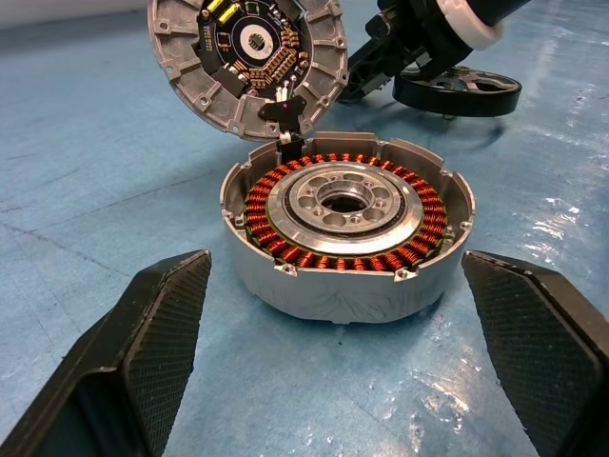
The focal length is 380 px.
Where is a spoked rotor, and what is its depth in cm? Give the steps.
Location: (457, 91)
Opposite edges: (393, 91), (520, 91)
Size in the image = 520 - 393 = 127 px
Real size ≈ 8.2 cm
Distance = focal length · real size / size in the image = 380 · 8.2 / 127 = 24.5 cm
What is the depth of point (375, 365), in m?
0.122
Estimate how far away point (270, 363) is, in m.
0.122
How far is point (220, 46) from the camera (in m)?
0.163
